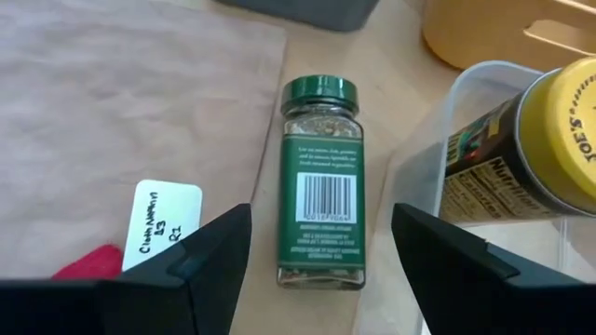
In the camera's view, which direction should the gripper travel to get farther from the yellow-capped jar seen at <531, 148>, left or right?
[A] right [B] left
[B]
If you stood in front of the camera facing into its lens, which hand would be on the side of the white label card seen at <164, 223>: left or right?
[A] left [B] right
[B]
Which side of the gripper, from the camera's view, would a correct description put the white label card seen at <164, 223> on, right or left?
[A] left [B] right
[A]
If you reflected this image in a mirror held along its side edge, would the reflection show the yellow-capped jar seen at <531, 148> to the left or right of the green-capped jar seen at <319, 184>?
[A] left [B] right
[A]
Of the statements the white label card seen at <164, 223> is nearer or the yellow-capped jar seen at <531, 148> is nearer, regarding closeness to the lens, which one is an error?
[A] the yellow-capped jar is nearer [B] the white label card is nearer
[B]
If a grayscale depth render shows close things white and distant things black, which would be blacker, the yellow-capped jar seen at <531, 148> or the green-capped jar seen at <319, 184>?
[A] the yellow-capped jar [B] the green-capped jar
[B]
